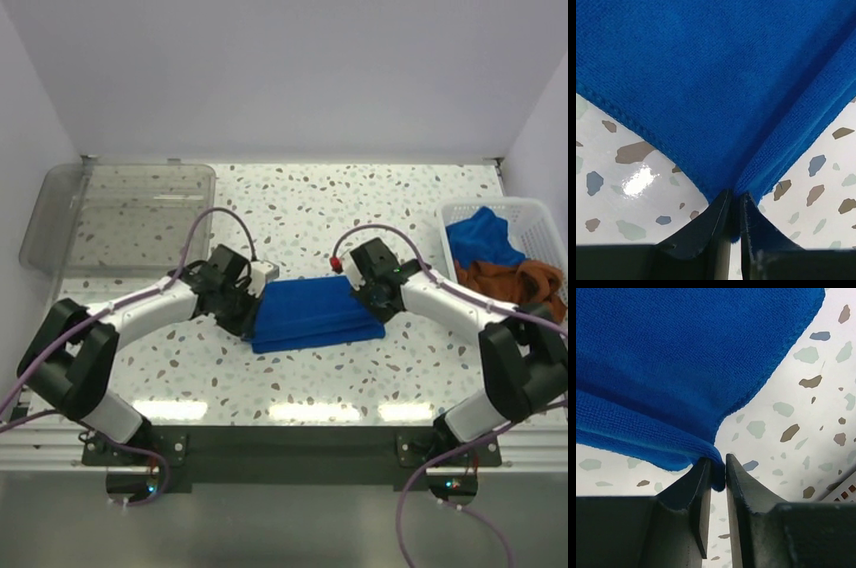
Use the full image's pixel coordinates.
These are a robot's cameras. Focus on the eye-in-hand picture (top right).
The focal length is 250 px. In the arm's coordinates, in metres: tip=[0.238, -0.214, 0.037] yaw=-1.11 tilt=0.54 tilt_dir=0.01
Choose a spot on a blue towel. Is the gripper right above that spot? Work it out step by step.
Blue towel: at (732, 73)
Where the gripper would land: (731, 185)
Offset right in the picture ~ 0.002 m
Offset up in the picture ~ 0.067 m
Picture right, in the arm's axes = (cos(yaw), sin(yaw)) = (cos(-1.11), sin(-1.11)) = (0.445, -0.896)
Picture up, in the arm's axes = (-sin(yaw), cos(yaw)) = (0.896, 0.445)
Move = offset right * picture right + offset up * picture up = 0.002 * (0.445, -0.896) + 0.067 * (0.896, 0.445) = (0.061, 0.028) m
New position = tip + move = (0.238, -0.214) + (0.061, 0.028) = (0.299, -0.186) m
Length of the move = sqrt(0.061**2 + 0.028**2) = 0.067 m
Lined up (within 0.02 m)? 0.067 >= 0.02, so no
